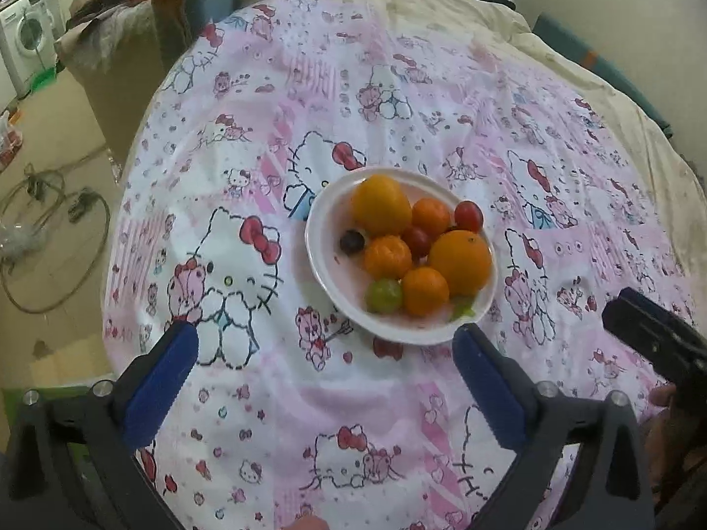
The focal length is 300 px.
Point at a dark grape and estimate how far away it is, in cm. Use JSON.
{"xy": [351, 241], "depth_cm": 28.1}
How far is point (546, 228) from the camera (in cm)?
33.4
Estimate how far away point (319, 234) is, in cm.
27.5
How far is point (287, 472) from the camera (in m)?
0.170
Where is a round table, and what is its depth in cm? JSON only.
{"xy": [224, 168], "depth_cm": 28.8}
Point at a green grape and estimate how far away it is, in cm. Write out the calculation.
Position in the image: (383, 294)
Endpoints: (364, 296), (402, 296)
Span in the image = 402 - 364 = 38 px
Physical span ~ 3.2 cm
Distance from the camera = focal length * physical span / span in the image = 300 * 3.2 / 38 = 25.3 cm
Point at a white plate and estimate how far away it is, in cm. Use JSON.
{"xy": [322, 261], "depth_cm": 25.9}
